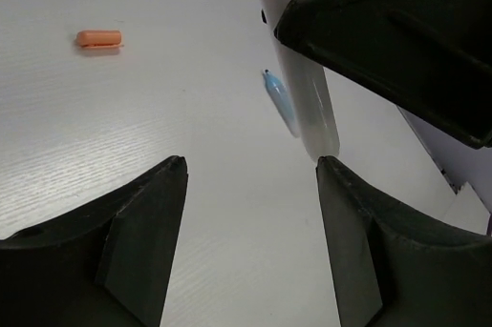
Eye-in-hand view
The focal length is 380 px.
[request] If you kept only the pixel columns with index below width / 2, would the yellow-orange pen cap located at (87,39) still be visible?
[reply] Yes
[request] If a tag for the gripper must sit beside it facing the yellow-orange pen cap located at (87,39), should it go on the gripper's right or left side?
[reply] Left
